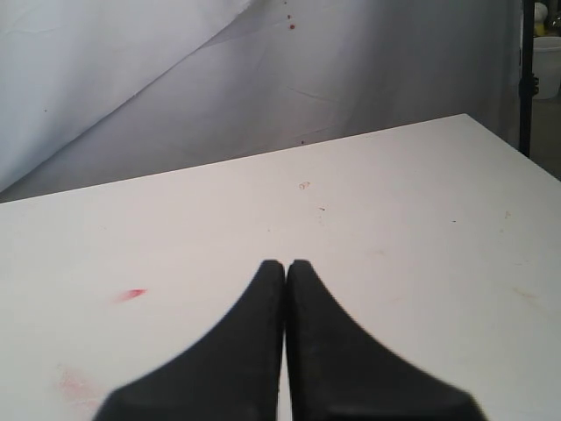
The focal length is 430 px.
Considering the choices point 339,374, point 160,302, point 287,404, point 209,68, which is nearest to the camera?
point 339,374

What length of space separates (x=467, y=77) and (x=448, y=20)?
0.440 feet

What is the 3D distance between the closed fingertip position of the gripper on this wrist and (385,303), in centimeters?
29.7

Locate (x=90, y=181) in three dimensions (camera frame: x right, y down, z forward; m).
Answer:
(-0.449, -0.025, 1.033)

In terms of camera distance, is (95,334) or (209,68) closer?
(95,334)

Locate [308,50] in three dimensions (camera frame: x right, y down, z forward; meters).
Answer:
(0.060, -0.302, 0.920)

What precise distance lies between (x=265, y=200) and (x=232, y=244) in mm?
97

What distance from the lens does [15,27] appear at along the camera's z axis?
0.850m

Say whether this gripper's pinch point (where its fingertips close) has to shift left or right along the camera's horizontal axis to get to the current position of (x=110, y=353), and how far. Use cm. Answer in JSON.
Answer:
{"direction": "left", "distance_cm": 15.5}

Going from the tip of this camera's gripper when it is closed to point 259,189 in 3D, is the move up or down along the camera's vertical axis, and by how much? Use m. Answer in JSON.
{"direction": "up", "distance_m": 0.038}

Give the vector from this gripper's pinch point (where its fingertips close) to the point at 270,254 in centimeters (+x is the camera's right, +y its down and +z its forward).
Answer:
(-1.2, 3.6, 36.1)

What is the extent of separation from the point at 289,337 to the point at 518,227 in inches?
16.88

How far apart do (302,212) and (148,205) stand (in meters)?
0.234

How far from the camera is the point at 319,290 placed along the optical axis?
0.319ft

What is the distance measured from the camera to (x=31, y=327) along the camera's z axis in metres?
0.443

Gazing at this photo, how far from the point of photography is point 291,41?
909 mm

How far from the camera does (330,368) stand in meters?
0.065

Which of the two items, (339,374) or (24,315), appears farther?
(24,315)

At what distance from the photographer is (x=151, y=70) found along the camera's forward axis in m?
0.908

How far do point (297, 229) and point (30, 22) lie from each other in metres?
0.712

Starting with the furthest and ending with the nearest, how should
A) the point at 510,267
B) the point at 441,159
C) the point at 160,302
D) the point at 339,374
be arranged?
the point at 441,159 → the point at 160,302 → the point at 510,267 → the point at 339,374

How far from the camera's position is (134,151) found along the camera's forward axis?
3.282 ft

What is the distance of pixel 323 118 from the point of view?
994 mm

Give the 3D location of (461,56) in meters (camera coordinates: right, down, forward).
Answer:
(0.392, -0.293, 0.940)

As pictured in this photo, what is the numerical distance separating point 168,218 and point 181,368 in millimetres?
538

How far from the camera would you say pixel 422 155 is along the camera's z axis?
2.039ft
